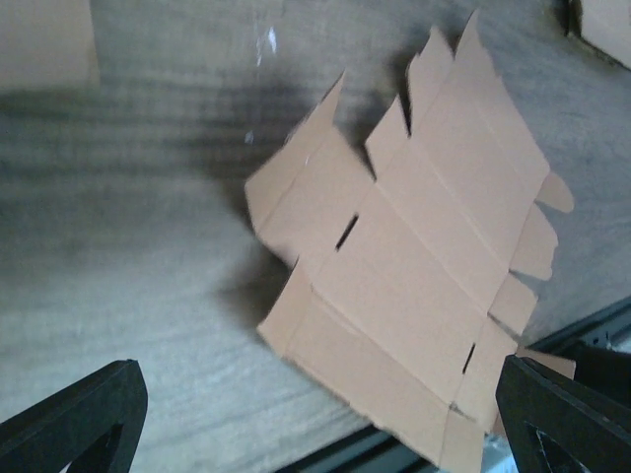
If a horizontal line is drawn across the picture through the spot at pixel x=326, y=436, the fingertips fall above it.
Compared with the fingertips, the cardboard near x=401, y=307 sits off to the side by 0.062 m right.
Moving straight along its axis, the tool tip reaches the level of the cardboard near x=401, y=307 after 0.174 m.
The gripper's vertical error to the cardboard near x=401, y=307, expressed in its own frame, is 0.100 m down.
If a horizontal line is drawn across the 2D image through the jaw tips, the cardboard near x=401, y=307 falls above it.
